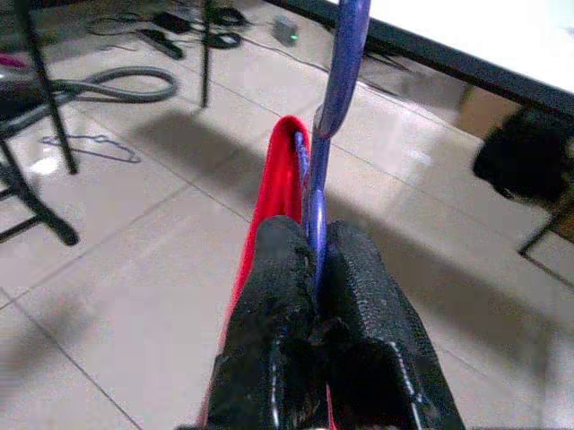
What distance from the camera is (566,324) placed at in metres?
0.989

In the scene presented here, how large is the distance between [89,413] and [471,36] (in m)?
0.867

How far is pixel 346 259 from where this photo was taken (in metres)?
0.072

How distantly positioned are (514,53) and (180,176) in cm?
99.6

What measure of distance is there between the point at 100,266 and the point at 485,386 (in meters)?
0.979

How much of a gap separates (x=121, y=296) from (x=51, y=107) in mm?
527

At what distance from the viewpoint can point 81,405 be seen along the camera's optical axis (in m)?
0.708

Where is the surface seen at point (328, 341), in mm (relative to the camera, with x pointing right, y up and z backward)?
(8, -22, -62)

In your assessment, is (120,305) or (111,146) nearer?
(120,305)

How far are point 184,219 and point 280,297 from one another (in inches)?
40.30

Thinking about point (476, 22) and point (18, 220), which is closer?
point (476, 22)

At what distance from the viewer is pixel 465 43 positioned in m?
0.334

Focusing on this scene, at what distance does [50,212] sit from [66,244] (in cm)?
10.9

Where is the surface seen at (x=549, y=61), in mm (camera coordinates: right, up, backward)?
(244, 137, -329)

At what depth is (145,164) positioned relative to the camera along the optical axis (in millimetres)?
1190

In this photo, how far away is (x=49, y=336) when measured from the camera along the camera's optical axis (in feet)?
2.580

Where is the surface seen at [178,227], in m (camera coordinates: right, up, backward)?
(-0.295, -0.049, -1.025)

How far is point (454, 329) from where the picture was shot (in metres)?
0.932

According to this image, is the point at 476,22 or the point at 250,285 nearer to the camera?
the point at 250,285

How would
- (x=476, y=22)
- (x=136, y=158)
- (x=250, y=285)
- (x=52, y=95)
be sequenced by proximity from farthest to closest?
(x=136, y=158) → (x=52, y=95) → (x=476, y=22) → (x=250, y=285)

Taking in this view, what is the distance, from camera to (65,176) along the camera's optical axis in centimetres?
110.8

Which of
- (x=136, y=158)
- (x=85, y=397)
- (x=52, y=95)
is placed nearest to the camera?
(x=85, y=397)

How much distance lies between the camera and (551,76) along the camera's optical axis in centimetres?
30.6
